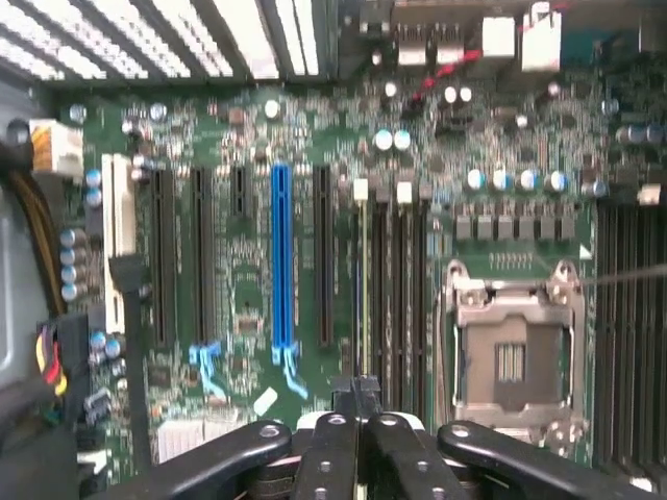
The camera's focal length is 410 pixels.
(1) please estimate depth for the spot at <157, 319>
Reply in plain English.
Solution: The z-distance from the camera to the spot at <157, 319> is 20.5cm.
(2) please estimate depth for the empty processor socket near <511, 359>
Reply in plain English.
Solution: The z-distance from the camera to the empty processor socket near <511, 359> is 20.8cm.
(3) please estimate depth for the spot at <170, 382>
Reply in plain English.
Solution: The z-distance from the camera to the spot at <170, 382> is 21.5cm.
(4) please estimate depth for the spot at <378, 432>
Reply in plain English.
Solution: The z-distance from the camera to the spot at <378, 432> is 10.2cm.
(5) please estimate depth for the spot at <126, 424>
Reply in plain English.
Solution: The z-distance from the camera to the spot at <126, 424> is 21.6cm.
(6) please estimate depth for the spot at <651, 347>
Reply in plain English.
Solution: The z-distance from the camera to the spot at <651, 347> is 20.7cm.
